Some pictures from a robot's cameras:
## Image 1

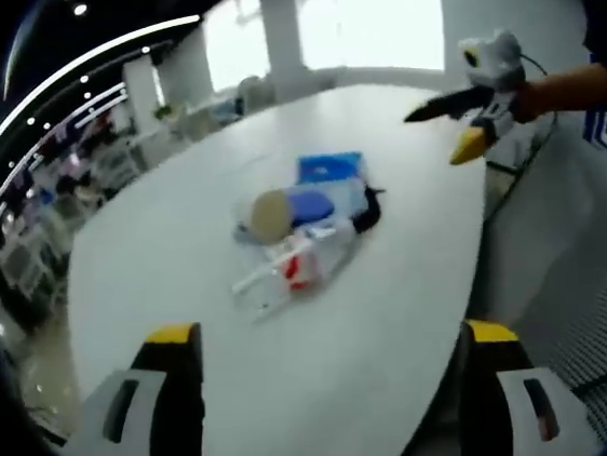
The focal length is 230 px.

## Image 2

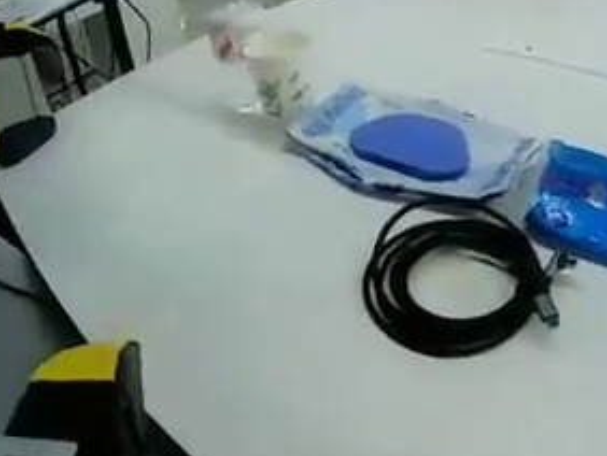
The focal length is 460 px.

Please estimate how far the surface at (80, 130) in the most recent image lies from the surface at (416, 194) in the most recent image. 0.435 meters
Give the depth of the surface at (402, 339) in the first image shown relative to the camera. 0.202 meters
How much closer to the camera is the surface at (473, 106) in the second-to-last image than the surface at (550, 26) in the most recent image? 0.368 meters
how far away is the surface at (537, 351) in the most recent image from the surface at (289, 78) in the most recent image 0.318 meters
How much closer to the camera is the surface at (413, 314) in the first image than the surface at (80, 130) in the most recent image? 0.311 meters
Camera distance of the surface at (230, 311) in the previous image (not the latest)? 0.270 meters
